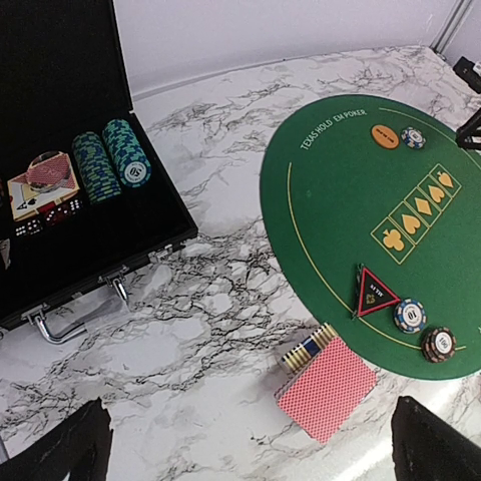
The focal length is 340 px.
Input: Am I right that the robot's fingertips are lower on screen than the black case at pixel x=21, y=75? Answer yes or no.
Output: Yes.
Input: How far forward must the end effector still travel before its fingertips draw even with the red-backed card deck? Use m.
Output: About 0.147 m.
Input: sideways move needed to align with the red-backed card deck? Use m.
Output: Right: 0.072 m.
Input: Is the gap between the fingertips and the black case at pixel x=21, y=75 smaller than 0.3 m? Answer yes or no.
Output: No.
